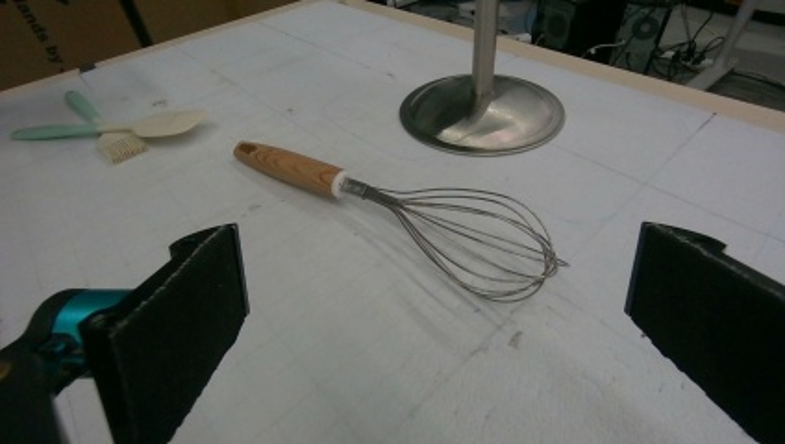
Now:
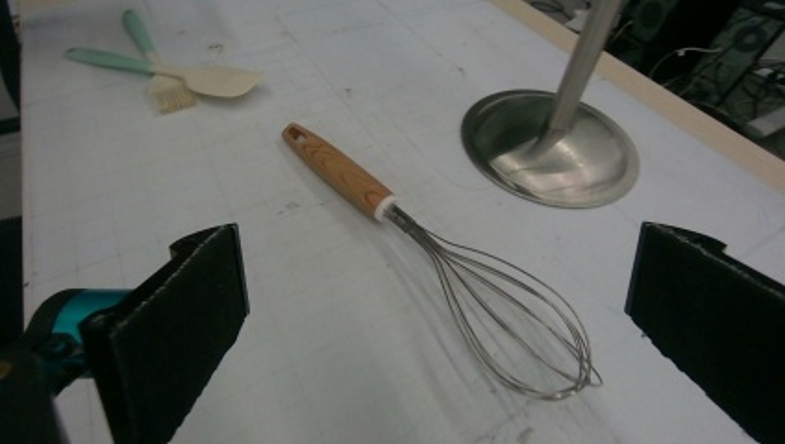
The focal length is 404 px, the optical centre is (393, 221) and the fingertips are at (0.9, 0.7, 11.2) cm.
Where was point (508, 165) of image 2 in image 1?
[453, 136]
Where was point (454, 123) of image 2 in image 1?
[392, 113]
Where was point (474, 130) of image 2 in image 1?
[412, 116]
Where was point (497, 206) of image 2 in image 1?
[446, 166]
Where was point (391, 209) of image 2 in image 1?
[346, 183]
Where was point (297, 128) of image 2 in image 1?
[247, 144]
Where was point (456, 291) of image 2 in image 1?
[423, 237]
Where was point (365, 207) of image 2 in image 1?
[322, 188]
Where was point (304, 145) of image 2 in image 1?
[256, 154]
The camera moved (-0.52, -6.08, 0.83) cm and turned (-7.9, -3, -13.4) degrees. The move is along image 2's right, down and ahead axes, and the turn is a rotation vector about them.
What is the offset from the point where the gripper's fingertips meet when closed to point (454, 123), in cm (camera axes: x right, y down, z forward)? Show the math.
Match in image 1: (392, 113)
Lens distortion: small
Without the rotation = (392, 113) rotated by (7.9, 3, 13.4) degrees = (447, 56)
Disparity in y = 56 - 123 = -67 px
Pixels from centre = 56 - 221 = -165 px
Depth = (focal length * move down - pixels from centre * move ahead) / disparity = (404 * (-6.08) - (-165) * 0.83) / (-67) = (-2456.32 - (-136.95)) / (-67) = -2319.37 / (-67) = 34.6 cm
Right of the camera = (x - centre x) * depth / focal length = (454 - 393) * 34.6 / 404 = 5.2 cm
Down from the camera = (y - centre y) * depth / focal length = (123 - 221) * 34.6 / 404 = -8.4 cm
From the fingertips = (right, down, depth) - fingertips = (5.2, -8.4, 34.6) - (0.9, 0.7, 11.2) = (4.3, -9.1, 23.4) cm
Between the fingers? no
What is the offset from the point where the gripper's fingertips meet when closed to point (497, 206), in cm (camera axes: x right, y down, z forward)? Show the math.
Match in image 1: (446, 166)
Lens distortion: small
Without the rotation = (446, 166) rotated by (7.9, 3, 13.4) degrees = (488, 125)
Disparity in y = 125 - 206 = -81 px
Pixels from centre = 125 - 221 = -96 px
Depth = (focal length * move down - pixels from centre * move ahead) / disparity = (404 * (-6.08) - (-96) * 0.83) / (-81) = (-2456.32 - (-79.68)) / (-81) = -2376.64 / (-81) = 29.3 cm
Right of the camera = (x - centre x) * depth / focal length = (497 - 393) * 29.3 / 404 = 7.5 cm
Down from the camera = (y - centre y) * depth / focal length = (206 - 221) * 29.3 / 404 = -1.1 cm
From the fingertips = (right, down, depth) - fingertips = (7.5, -1.1, 29.3) - (0.9, 0.7, 11.2) = (6.6, -1.8, 18.1) cm
Between the fingers? no
